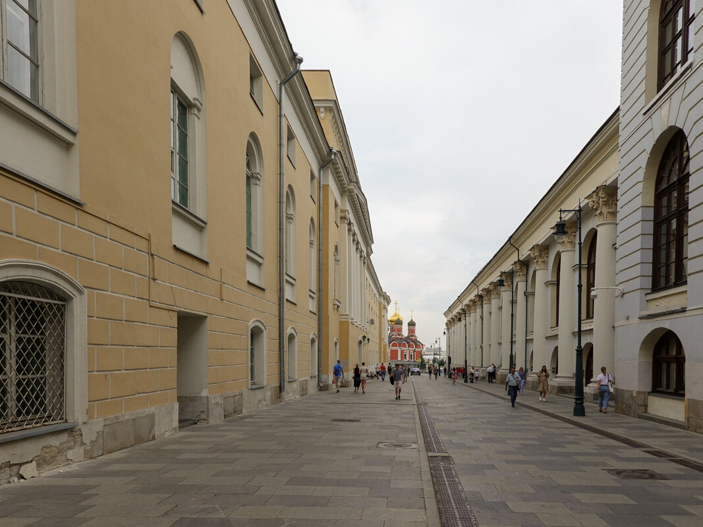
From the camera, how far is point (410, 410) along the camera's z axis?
20.1 meters

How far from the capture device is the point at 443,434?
44.8 ft

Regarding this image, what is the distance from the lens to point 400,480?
8.07 m

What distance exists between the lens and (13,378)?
785 centimetres

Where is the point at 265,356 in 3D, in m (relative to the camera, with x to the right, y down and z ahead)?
(-2.87, 3.08, 19.95)

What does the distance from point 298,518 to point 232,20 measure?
48.9 ft

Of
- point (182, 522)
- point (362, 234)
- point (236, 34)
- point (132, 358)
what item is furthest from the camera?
point (362, 234)

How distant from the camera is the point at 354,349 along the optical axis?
47156mm

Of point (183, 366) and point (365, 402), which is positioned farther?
point (365, 402)

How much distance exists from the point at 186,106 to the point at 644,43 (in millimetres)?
14064

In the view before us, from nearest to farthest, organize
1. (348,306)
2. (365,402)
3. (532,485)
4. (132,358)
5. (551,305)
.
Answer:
(532,485)
(132,358)
(365,402)
(551,305)
(348,306)

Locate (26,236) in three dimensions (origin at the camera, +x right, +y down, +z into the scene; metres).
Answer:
(-4.24, -0.36, 7.83)

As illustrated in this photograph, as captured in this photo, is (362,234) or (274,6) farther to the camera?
(362,234)

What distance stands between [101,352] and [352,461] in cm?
436

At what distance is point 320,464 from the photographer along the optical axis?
9.26 metres

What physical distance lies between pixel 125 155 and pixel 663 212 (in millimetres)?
14856

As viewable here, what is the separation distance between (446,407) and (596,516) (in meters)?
16.0

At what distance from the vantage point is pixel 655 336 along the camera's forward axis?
17.3 metres

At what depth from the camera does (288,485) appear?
7658mm

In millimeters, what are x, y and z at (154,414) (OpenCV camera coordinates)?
(-3781, 2889, 11502)

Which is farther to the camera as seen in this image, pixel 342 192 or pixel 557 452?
pixel 342 192

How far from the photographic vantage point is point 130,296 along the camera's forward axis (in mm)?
10675

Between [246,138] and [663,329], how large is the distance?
13.3 metres
